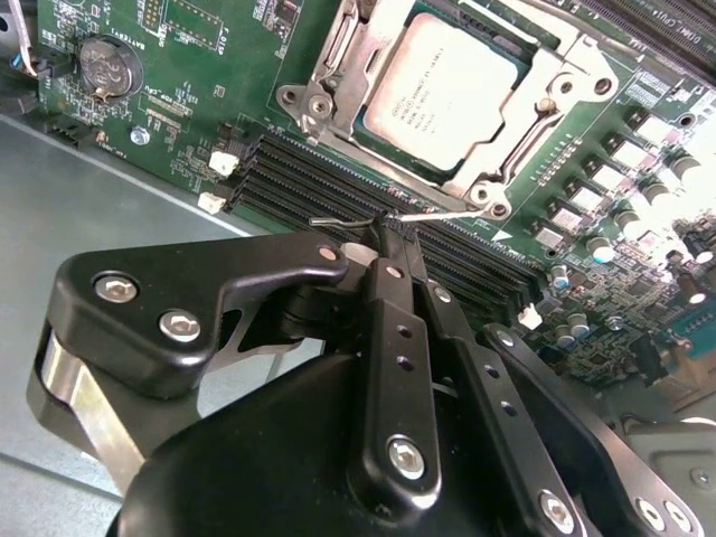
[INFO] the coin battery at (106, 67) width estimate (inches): 1
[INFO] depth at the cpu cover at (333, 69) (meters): 0.15
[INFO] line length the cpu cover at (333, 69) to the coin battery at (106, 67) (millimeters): 87
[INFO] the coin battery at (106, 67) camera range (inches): 6
